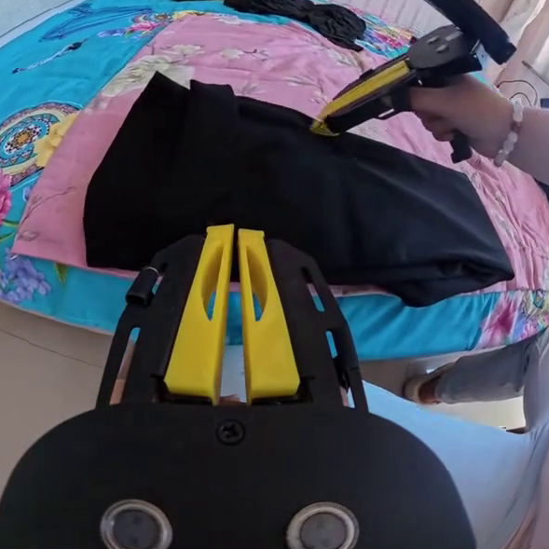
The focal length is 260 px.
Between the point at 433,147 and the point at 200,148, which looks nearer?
the point at 200,148

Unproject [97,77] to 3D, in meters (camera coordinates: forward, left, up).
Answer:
(0.343, 0.348, 0.380)

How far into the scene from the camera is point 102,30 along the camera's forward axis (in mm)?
438

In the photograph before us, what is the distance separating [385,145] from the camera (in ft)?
1.122

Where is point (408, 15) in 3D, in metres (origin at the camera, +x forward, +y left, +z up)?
(1.233, -1.148, 1.889)

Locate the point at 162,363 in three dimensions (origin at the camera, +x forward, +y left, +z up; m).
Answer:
(0.066, 0.029, -0.025)

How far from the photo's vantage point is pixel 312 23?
665 mm

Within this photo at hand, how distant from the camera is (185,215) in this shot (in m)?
0.232

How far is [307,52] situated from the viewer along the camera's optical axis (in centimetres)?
50.7

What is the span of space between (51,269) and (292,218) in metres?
0.281

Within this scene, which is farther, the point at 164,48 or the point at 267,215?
the point at 164,48

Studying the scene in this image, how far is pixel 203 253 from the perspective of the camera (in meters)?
0.100

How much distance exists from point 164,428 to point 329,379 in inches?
1.69

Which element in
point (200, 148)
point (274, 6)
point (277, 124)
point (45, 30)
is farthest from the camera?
point (274, 6)

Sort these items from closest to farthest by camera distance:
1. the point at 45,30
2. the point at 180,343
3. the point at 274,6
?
the point at 180,343 → the point at 45,30 → the point at 274,6

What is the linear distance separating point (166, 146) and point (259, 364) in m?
0.261

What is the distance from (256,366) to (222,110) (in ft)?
0.988

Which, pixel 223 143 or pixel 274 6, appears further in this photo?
pixel 274 6

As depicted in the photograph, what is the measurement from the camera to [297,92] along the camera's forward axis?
0.395 m

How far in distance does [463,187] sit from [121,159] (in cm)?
51.5

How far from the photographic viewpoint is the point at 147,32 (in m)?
0.465

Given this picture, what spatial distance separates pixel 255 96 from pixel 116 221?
1.013 feet

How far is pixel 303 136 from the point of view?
1.023ft
